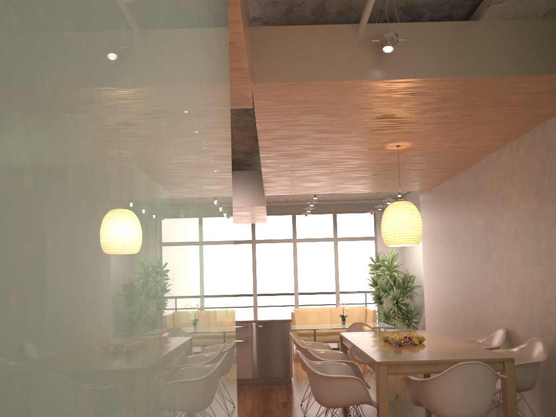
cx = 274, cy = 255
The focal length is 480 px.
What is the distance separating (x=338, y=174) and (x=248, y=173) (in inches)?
73.7

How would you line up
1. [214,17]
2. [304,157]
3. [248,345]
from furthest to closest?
1. [248,345]
2. [304,157]
3. [214,17]

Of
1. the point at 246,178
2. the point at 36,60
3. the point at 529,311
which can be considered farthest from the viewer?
the point at 246,178

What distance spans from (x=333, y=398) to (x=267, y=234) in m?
8.43

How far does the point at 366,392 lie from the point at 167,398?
3.37m

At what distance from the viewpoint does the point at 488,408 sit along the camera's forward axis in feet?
11.0

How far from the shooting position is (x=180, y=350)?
0.57m

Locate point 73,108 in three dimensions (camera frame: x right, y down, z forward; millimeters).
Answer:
(-116, -85, 278)

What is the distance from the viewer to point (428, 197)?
756 centimetres

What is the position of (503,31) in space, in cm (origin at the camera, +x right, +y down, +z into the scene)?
(158, -155, 331)

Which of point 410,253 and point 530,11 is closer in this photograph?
point 530,11

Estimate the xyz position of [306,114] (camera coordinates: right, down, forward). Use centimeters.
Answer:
(26, -116, 393)

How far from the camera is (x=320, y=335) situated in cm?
996

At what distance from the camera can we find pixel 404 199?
11.5 metres

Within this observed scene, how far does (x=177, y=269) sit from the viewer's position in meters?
0.56

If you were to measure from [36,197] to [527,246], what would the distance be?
16.8 ft

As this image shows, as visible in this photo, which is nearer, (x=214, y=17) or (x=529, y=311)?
(x=214, y=17)

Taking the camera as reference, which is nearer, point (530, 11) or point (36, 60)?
point (36, 60)

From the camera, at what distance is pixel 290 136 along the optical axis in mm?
4525

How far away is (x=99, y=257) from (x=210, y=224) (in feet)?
1.89

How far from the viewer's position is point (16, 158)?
214mm

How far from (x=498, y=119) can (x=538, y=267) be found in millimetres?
1431

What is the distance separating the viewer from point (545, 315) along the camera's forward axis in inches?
173
